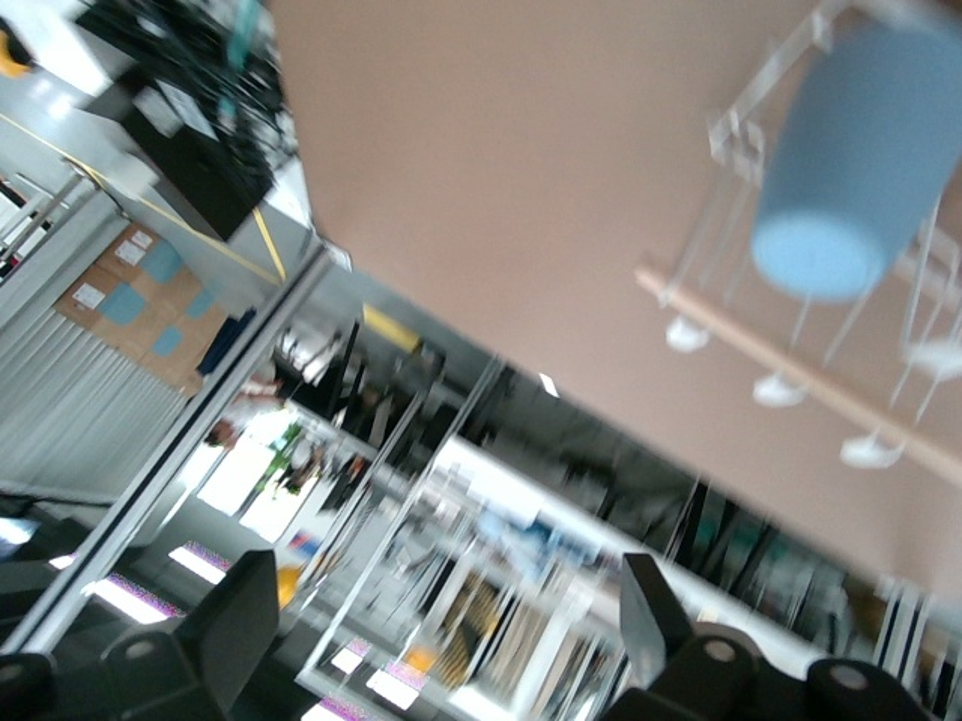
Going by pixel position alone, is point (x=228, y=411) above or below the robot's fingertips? above
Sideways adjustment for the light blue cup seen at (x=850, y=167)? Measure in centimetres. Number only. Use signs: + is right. 15.3
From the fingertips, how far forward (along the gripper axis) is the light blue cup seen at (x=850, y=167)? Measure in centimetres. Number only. 7.4
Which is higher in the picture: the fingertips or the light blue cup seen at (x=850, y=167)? the light blue cup seen at (x=850, y=167)
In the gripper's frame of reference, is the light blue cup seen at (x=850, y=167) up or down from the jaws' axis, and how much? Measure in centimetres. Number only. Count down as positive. -13.4
